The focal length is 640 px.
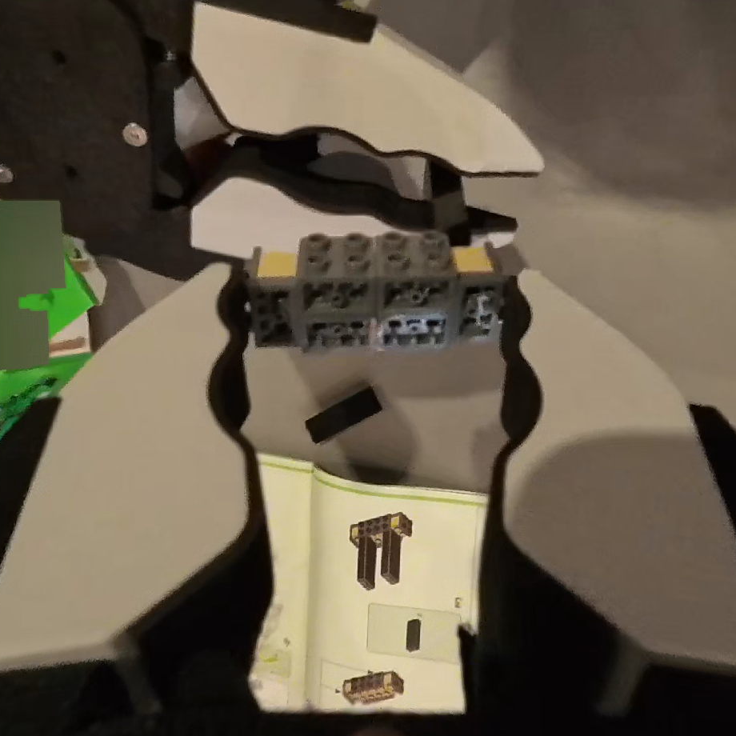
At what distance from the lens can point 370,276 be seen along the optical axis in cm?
12.7

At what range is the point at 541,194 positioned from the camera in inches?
13.04

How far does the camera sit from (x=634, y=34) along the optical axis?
0.988 feet

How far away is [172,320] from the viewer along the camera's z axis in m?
0.108

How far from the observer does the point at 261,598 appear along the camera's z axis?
79mm

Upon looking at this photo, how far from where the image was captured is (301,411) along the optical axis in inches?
16.14

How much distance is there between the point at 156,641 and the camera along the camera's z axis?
66mm
